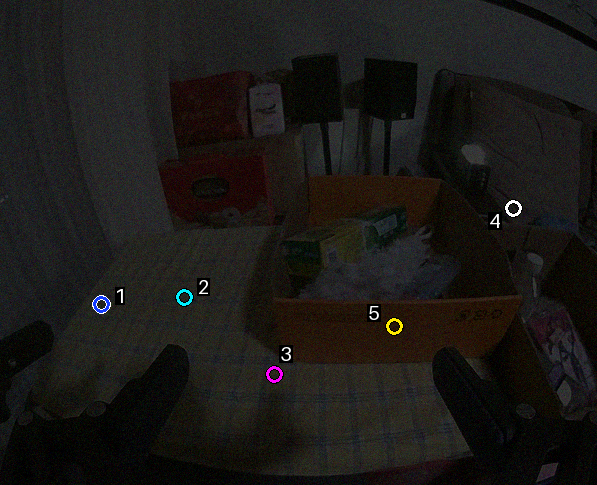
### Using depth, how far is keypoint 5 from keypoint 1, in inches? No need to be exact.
17 in.

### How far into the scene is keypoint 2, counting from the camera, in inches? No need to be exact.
16 in.

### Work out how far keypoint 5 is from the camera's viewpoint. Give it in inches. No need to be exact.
10 in.

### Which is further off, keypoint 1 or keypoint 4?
Keypoint 4.

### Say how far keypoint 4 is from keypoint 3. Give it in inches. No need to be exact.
36 in.

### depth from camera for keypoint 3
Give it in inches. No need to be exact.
11 in.

